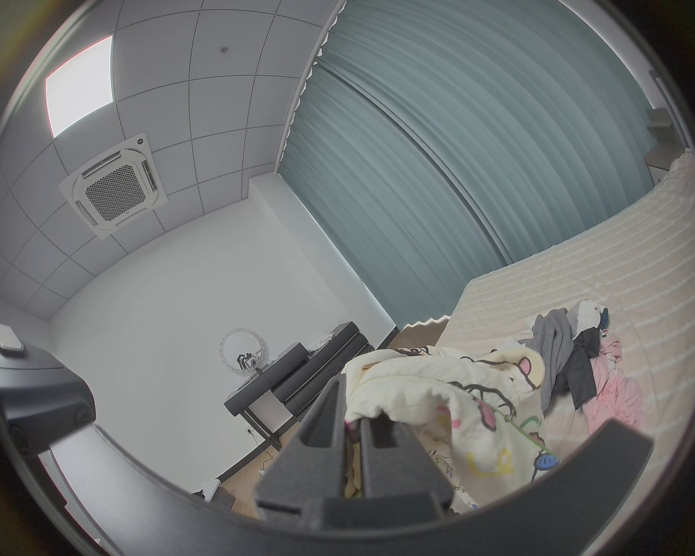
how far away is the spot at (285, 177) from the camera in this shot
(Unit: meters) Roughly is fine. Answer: 2.5 m.
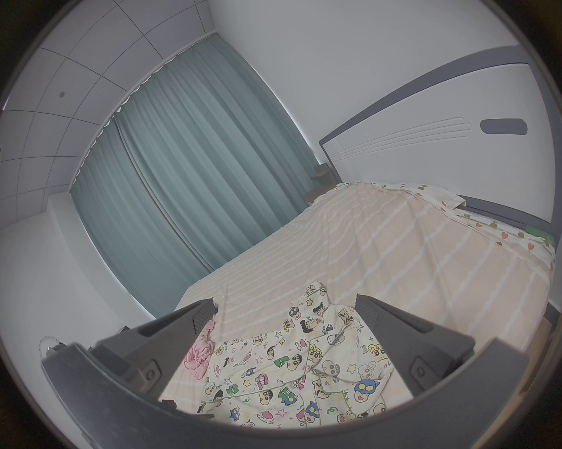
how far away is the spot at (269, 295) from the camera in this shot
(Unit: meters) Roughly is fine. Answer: 0.6 m.
